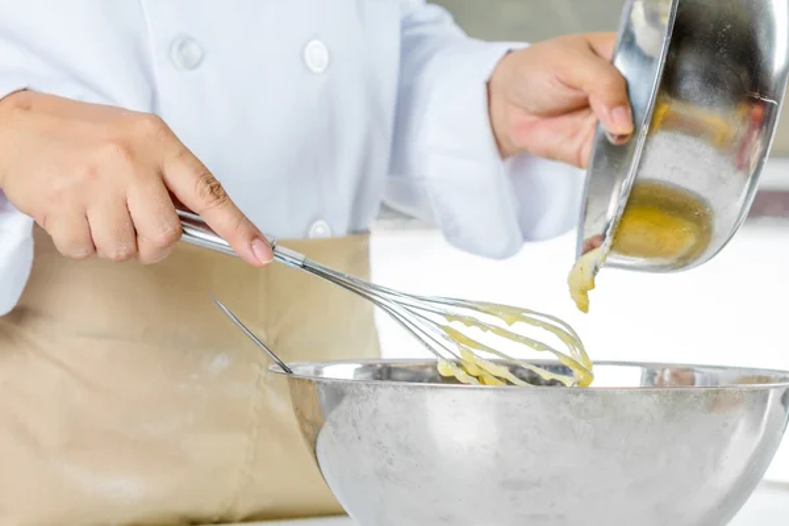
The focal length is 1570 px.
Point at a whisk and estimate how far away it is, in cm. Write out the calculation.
Pixel: (447, 325)
Edge pixels: (183, 226), (589, 376)
Size in pixels = √((589 - 183)² + (376 - 226)²) = 433 px
True size ≈ 27.0 cm
Depth = focal length · true size / size in pixels = 1570 · 27.0 / 433 = 97.9 cm
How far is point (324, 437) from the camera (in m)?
0.86
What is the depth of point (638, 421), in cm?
79.2
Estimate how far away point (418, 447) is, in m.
0.81
